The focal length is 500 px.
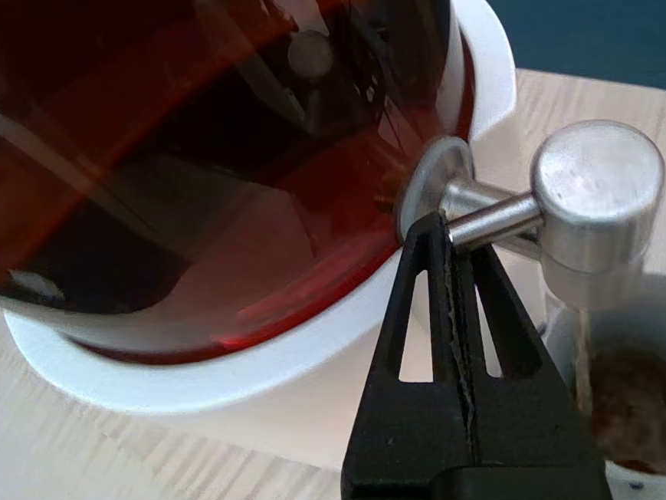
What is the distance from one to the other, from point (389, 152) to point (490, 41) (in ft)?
0.263

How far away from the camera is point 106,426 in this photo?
1.607 ft

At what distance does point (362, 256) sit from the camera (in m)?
0.150

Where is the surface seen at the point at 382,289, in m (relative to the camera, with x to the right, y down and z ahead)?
(0.014, 0.011, 0.139)

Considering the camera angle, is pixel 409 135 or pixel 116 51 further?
pixel 409 135

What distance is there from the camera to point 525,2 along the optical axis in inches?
39.17

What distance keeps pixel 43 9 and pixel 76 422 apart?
0.500 meters

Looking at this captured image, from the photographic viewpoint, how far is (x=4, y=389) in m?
0.575

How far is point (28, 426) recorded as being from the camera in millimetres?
533

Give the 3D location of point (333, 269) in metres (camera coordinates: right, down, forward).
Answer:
(0.001, 0.006, 0.149)

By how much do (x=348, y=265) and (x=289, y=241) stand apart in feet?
0.065

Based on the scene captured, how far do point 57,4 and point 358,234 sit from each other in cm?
8.6

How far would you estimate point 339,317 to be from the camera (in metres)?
0.140

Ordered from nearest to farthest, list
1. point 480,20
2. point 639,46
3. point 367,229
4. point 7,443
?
point 367,229
point 480,20
point 7,443
point 639,46

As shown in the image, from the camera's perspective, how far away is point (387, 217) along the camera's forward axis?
0.150m

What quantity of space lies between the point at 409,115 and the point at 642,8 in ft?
3.298

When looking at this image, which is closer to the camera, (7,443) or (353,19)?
(353,19)

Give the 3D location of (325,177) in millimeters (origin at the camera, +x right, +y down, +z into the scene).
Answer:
(-1, -20, 136)

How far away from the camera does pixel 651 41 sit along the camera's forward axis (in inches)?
32.45

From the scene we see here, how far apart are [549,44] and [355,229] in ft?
3.114

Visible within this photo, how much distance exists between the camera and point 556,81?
18.21 inches

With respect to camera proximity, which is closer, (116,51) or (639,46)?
(116,51)

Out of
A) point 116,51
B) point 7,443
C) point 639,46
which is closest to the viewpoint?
point 116,51
